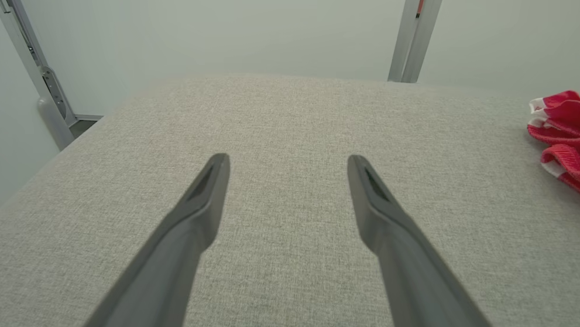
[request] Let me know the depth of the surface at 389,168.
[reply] 26.2cm
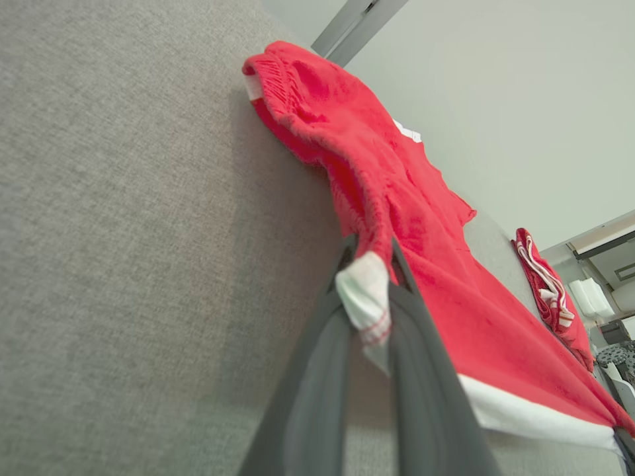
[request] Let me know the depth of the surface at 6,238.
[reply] 11.3cm
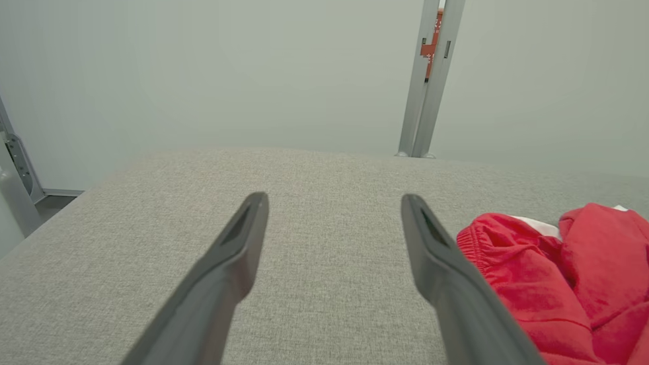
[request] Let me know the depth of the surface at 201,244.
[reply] 28.5cm
